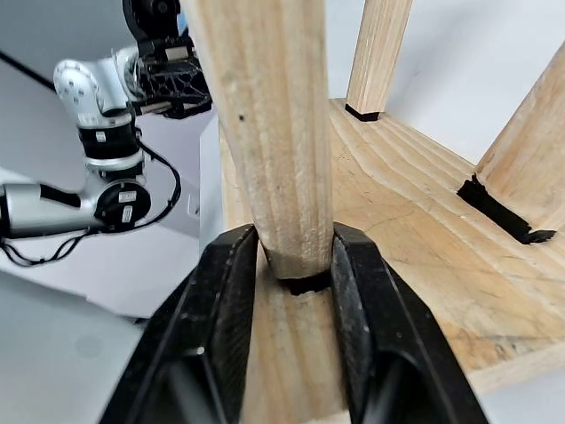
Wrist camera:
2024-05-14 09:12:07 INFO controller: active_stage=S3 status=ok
(1) Is the gap between the camera and the point at (274, 235) smaller than 20 cm? Yes or no?
Solution: yes
(2) Between the point at (99, 165) and the point at (355, 194), what's closest to the camera?
Solution: the point at (355, 194)
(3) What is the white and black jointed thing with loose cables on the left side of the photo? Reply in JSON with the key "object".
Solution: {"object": "robot arm"}
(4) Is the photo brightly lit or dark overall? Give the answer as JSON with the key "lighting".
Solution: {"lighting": "brightly lit"}
(5) If I'm looking through this camera, how far away is the spot located at (415, 257)?
Solution: approx. 10.5 cm
(6) Quick one: depth of the point at (288, 252)?
Solution: approx. 8.7 cm
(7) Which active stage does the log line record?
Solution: S3
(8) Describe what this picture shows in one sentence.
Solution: Two black gripper fingers are on either side of a wooden post at the edge of a wooden board with more posts on it, while a white and black robot arm is visible on the left.
